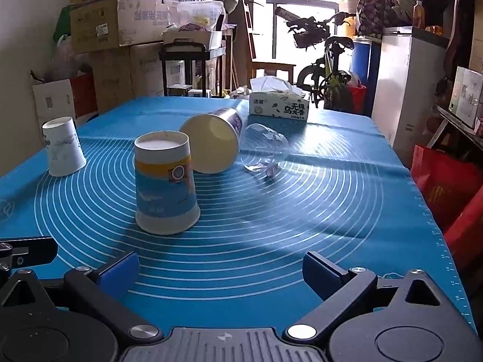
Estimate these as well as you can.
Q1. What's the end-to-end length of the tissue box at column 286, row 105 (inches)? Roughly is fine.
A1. 5 in

